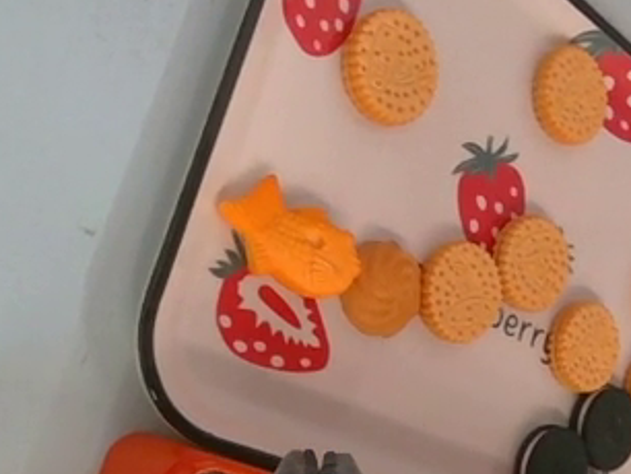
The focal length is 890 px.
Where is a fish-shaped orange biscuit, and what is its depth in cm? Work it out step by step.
Position in the image: (302, 252)
Edges: (227, 201), (351, 283)
Apparent size = √((351 - 227)² + (283 - 201)²) = 149 px
Real size ≈ 6.0 cm
Depth = focal length · real size / apparent size = 890 · 6.0 / 149 = 35.8 cm
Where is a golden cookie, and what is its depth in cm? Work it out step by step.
Position in the image: (386, 52)
Edges: (375, 11), (403, 123)
Apparent size = √((403 - 375)² + (123 - 11)²) = 115 px
Real size ≈ 4.7 cm
Depth = focal length · real size / apparent size = 890 · 4.7 / 115 = 36.4 cm
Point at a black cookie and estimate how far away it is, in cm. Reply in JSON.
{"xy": [551, 454], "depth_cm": 45.5}
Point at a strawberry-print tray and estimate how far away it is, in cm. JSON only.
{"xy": [267, 376], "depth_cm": 36.5}
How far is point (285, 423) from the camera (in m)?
0.373
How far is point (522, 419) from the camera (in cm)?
45.6
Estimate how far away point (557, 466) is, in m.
0.458
